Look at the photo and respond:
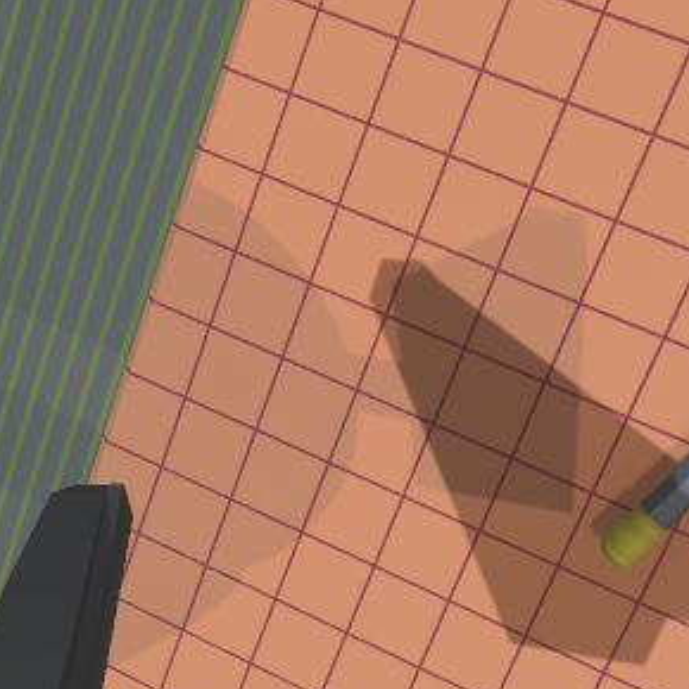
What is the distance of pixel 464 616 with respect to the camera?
8.18 inches

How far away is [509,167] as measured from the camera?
188mm

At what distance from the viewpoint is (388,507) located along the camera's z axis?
0.207m

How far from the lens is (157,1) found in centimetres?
114.5

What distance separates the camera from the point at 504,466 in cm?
20.0

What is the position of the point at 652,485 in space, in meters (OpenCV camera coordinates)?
(0.058, 0.027, 0.194)

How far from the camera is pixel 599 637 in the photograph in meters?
0.202

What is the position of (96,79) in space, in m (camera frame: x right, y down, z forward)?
(-0.289, -0.309, 1.181)

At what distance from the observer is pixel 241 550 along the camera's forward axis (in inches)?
8.55

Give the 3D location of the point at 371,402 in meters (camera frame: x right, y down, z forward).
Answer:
(0.006, 0.012, 0.204)

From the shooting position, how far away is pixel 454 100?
18.8cm

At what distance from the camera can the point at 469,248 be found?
0.193m
